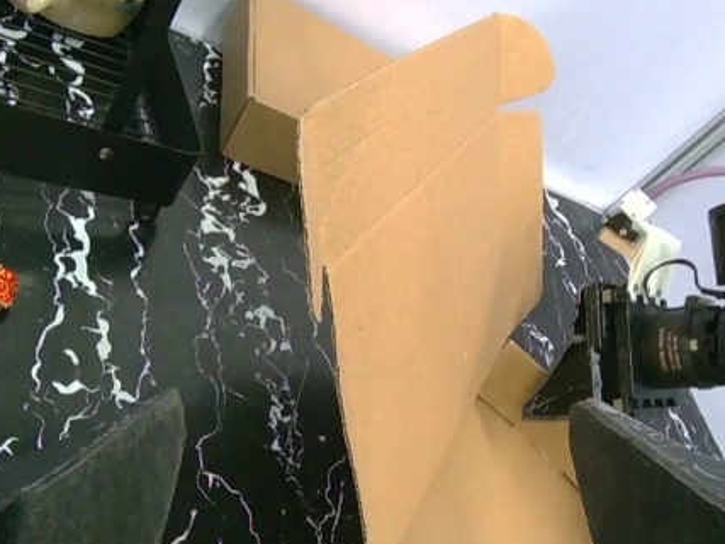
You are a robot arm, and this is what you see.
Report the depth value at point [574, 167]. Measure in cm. approx. 93.3 centimetres
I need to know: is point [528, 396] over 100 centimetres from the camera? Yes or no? no
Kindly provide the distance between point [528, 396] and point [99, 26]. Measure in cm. approx. 45.7 centimetres
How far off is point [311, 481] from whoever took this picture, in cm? approx. 41.9 centimetres
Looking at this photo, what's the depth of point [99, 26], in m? approx. 0.547 metres
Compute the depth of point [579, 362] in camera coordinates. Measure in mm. approx. 484 millimetres
